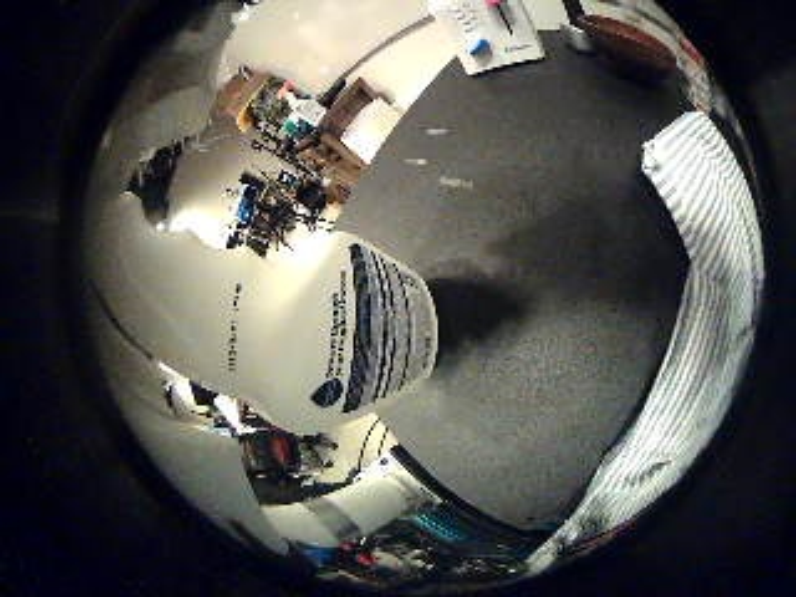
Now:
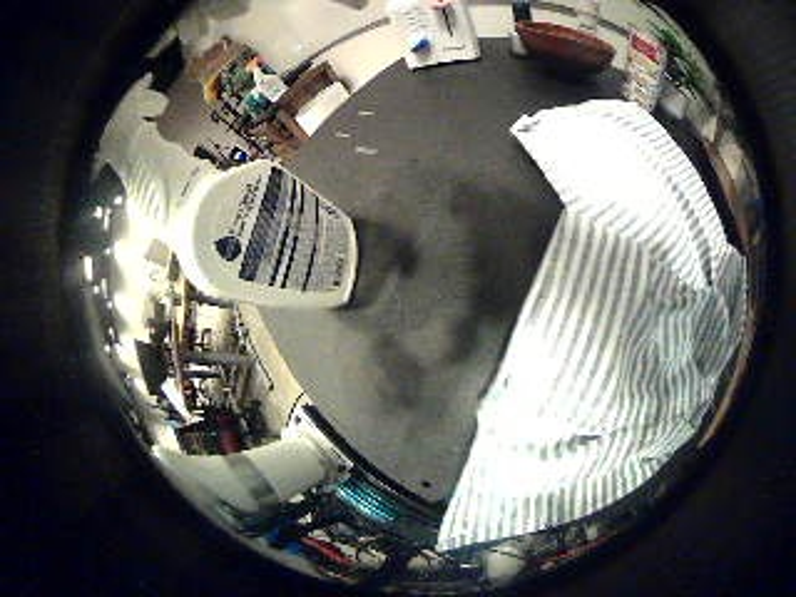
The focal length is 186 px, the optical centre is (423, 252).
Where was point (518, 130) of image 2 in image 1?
[648, 167]
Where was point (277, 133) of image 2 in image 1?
[325, 156]
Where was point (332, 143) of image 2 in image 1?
[404, 170]
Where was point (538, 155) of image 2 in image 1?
[669, 199]
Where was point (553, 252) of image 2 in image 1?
[683, 315]
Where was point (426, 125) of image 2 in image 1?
[530, 146]
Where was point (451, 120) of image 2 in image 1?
[559, 140]
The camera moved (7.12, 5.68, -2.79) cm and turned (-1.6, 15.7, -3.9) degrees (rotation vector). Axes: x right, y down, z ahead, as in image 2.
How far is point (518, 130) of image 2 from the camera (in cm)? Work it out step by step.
Same point in image 1: (648, 167)
Lens distortion: too large to triangulate
Depth ≈ 14.9 cm
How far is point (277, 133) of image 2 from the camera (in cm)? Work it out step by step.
Same point in image 1: (325, 156)
Lens distortion: too large to triangulate
Depth ≈ 72.7 cm
